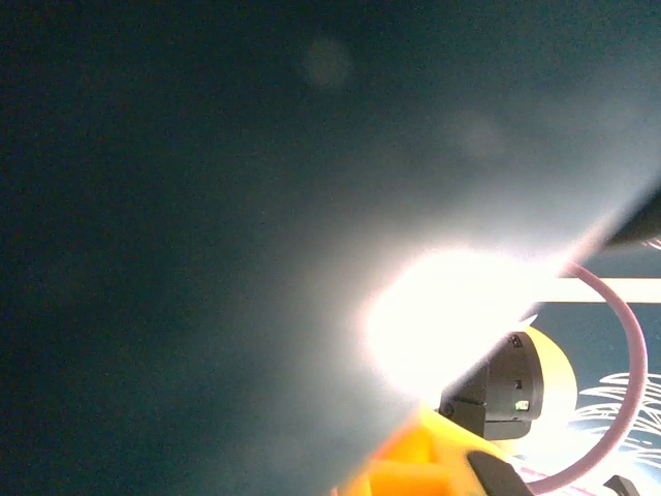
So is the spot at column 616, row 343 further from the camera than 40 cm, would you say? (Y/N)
Y
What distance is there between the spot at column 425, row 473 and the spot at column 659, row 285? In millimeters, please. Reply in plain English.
The spot at column 659, row 285 lies at a distance from the spot at column 425, row 473 of about 855 mm.
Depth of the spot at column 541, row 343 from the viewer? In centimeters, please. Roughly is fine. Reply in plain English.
The spot at column 541, row 343 has a depth from the camera of 72 cm.
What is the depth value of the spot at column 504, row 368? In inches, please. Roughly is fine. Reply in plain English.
The camera sees the spot at column 504, row 368 at a depth of 10 in.
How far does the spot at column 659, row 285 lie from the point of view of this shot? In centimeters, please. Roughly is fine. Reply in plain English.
From where the picture was taken, the spot at column 659, row 285 is about 70 cm away.
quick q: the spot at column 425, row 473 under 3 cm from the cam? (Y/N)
N
